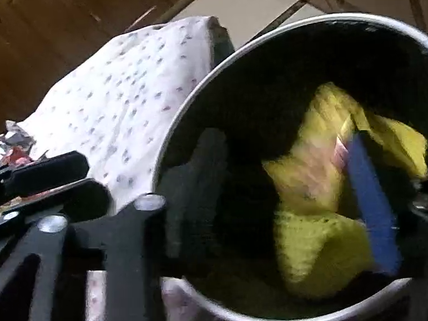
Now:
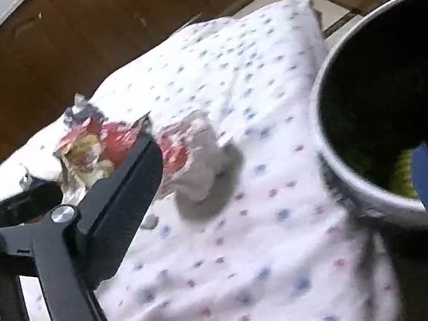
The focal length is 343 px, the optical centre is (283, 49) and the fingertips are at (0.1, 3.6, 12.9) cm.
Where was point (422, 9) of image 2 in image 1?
[287, 48]
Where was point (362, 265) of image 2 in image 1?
out of view
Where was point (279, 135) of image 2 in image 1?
[141, 186]
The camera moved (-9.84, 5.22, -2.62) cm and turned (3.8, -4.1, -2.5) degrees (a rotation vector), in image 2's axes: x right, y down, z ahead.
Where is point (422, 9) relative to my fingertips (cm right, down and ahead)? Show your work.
In image 1: (287, 48)
Lens distortion: too large to triangulate
Depth by eye ≈ 28.4 cm
Right of the camera ≈ 12.3 cm
Down from the camera ≈ -3.5 cm
From the fingertips = (right, down, depth) − fingertips = (12.3, -3.5, 28.4) − (0.1, 3.6, 12.9) = (12.2, -7.1, 15.5) cm
If I closed now, would that point be between the fingertips? no
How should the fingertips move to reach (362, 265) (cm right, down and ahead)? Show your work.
In image 1: out of view, so can't triangulate
Depth by eye ≈ 16.5 cm
Right of the camera ≈ 4.6 cm
Down from the camera ≈ 12.4 cm
From the fingertips = (right, down, depth) − fingertips = (4.6, 12.4, 16.5) − (0.1, 3.6, 12.9) = (4.5, 8.8, 3.6) cm
If I closed now, would that point be between the fingertips? no
